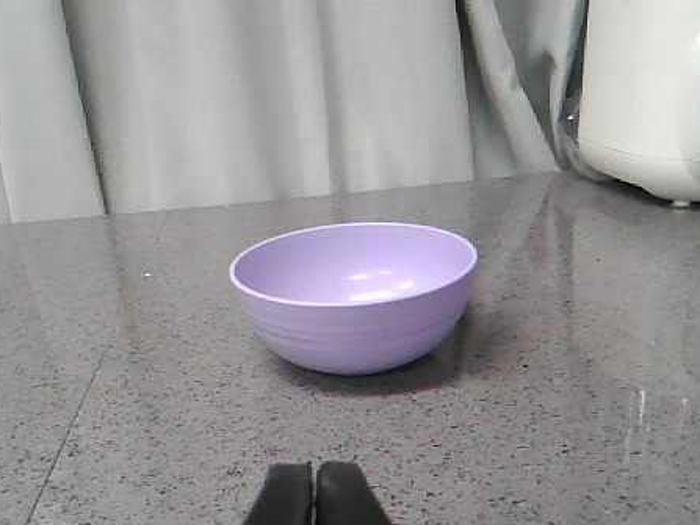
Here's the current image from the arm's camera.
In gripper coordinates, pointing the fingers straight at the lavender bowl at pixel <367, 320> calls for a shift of 3 cm to the right and 6 cm down.
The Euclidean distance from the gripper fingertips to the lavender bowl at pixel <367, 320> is 25 cm.
